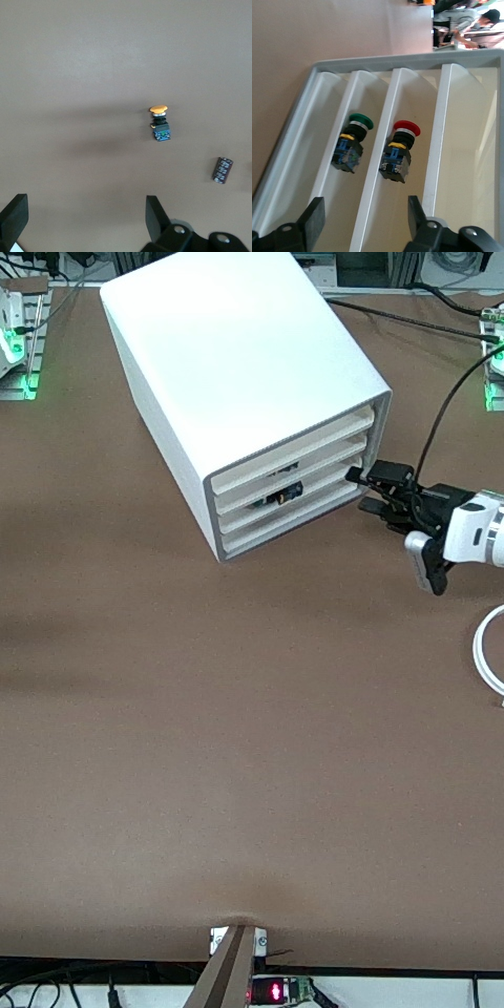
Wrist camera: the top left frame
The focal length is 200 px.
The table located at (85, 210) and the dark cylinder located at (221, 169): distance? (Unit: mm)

Roughly 365 millimeters in a straight line.

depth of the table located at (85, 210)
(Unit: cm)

That's 54.7 centimeters.

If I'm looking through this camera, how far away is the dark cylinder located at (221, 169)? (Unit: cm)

I'd say 50.1 centimeters.

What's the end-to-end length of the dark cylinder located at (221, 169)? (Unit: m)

I'd put the dark cylinder located at (221, 169) at 0.066 meters.

